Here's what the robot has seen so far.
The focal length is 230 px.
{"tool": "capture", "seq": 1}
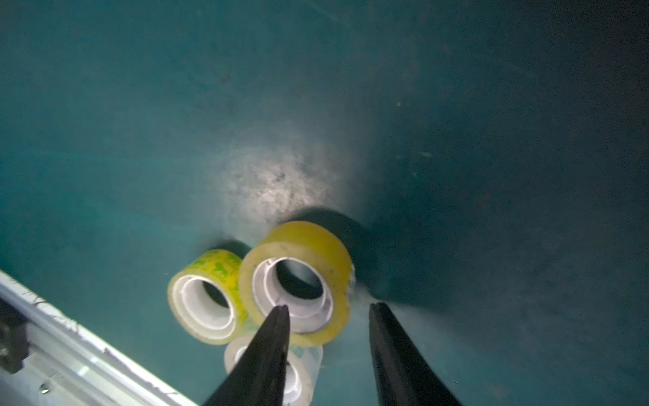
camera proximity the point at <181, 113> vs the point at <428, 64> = the point at <428, 64>
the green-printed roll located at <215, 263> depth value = 0.11 m
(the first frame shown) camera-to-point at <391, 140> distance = 0.09 m
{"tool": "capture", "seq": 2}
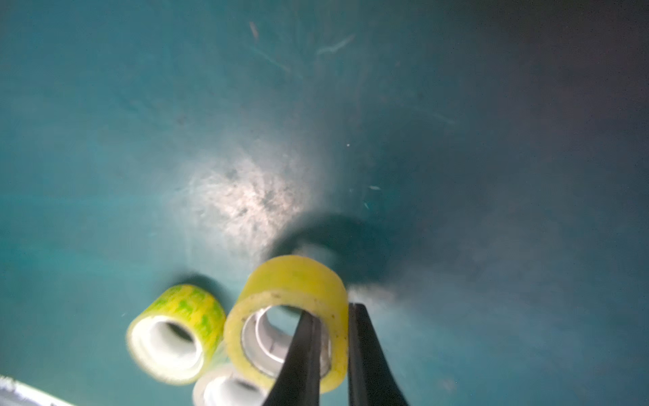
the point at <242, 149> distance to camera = 0.10 m
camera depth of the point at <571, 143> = 0.08 m
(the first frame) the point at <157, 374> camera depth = 0.17 m
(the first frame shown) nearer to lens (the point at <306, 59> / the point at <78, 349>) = the point at <306, 59>
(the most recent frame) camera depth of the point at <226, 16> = 0.08 m
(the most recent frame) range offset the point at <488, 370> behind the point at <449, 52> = 0.03 m
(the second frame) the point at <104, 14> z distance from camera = 0.09 m
